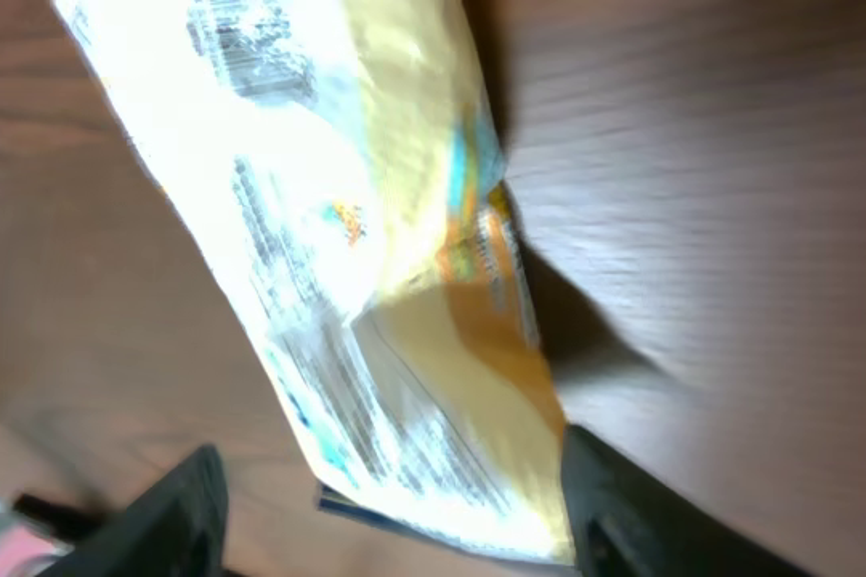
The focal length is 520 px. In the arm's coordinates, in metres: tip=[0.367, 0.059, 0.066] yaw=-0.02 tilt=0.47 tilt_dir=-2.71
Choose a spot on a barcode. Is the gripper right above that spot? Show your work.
Barcode: pixel (239, 29)
Where the gripper would land: (455, 331)
Offset right in the image ≈ -0.049 m
Offset up in the image ≈ 0.065 m
Image right, in the arm's axes = (cos(yaw), sin(yaw)) = (cos(-0.02), sin(-0.02)) = (1.000, -0.020)
Image up, in the arm's axes = (-sin(yaw), cos(yaw)) = (0.020, 1.000)
Move = offset right × image right + offset up × image up = -0.049 × (1.000, -0.020) + 0.065 × (0.020, 1.000) = (-0.048, 0.066) m
Goal = tip + move = (0.367, 0.059) + (-0.048, 0.066) = (0.319, 0.125) m
Length of the move = √((-0.048)² + 0.066²) = 0.082 m
Lined up (within 0.02 m)? 0.082 ≥ 0.02, so no
